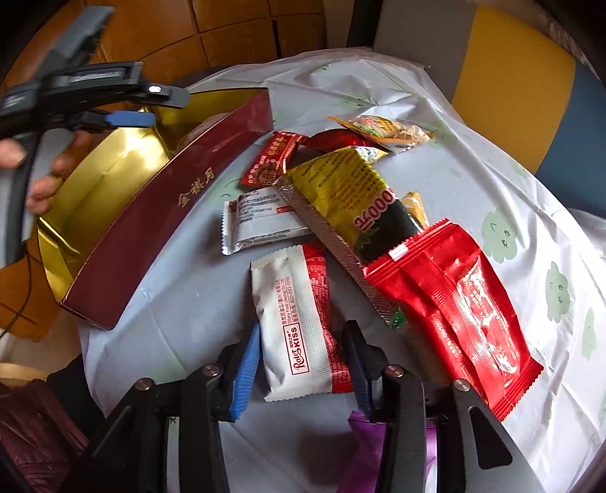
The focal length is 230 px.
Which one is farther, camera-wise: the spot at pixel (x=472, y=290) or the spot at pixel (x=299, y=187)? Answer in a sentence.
That's the spot at pixel (x=299, y=187).
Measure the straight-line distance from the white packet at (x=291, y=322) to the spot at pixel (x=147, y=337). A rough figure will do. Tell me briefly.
Looks like 107 millimetres.
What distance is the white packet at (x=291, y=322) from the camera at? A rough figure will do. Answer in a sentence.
The depth is 111 millimetres.
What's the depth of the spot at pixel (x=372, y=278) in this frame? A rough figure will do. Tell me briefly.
Estimated at 103 millimetres.
